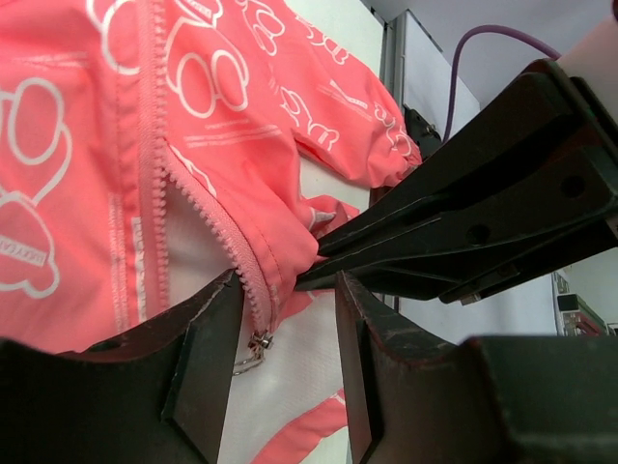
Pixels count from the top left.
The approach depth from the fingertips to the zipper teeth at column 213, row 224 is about 0.010 meters.
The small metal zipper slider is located 0.056 meters from the end effector's fingertips.
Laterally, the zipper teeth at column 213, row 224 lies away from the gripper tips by 0.027 meters left.
